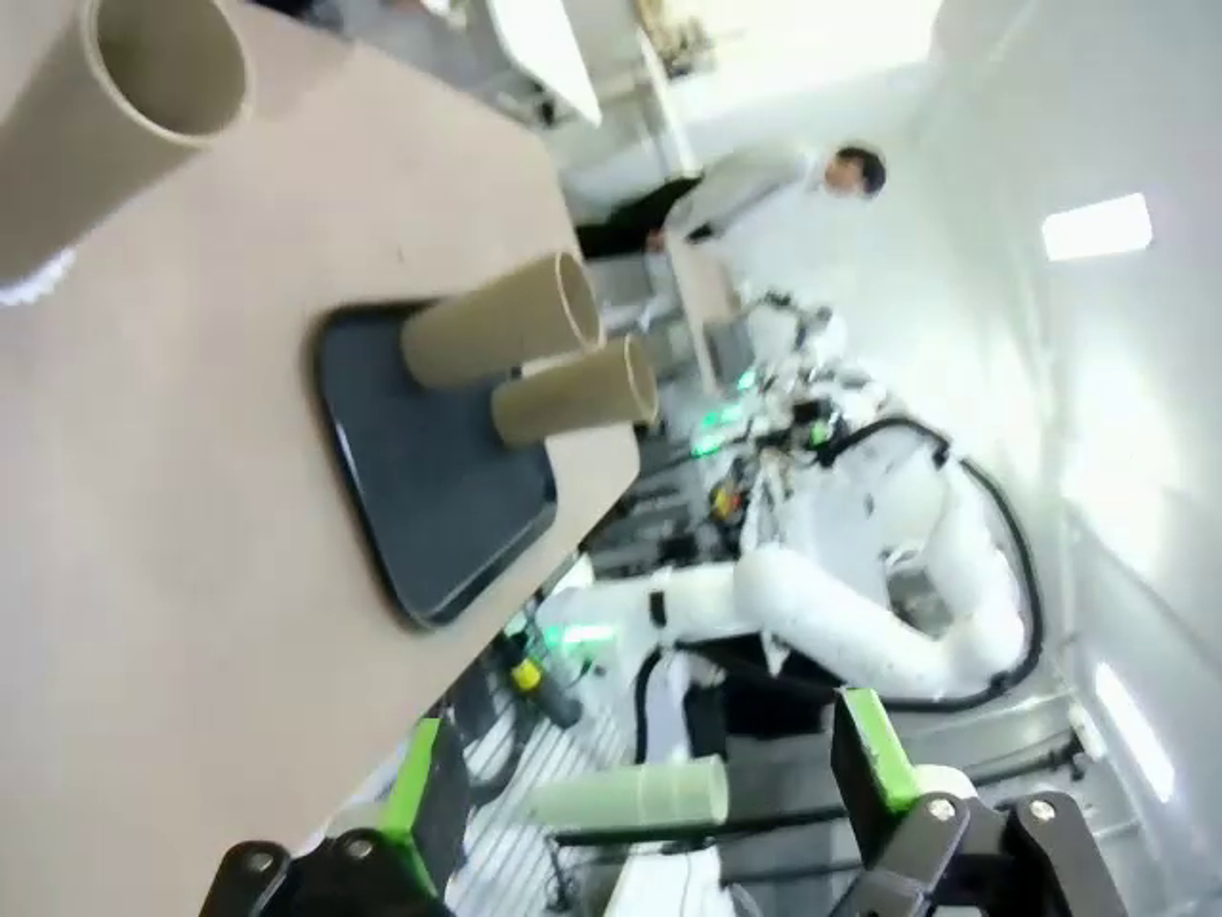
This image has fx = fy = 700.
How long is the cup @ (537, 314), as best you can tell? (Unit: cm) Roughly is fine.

17 cm

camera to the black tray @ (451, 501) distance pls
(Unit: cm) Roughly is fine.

61 cm

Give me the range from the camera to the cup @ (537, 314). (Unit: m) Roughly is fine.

0.53 m

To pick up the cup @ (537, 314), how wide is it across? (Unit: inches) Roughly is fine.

3 in

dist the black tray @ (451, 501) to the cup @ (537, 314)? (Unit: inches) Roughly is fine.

7 in

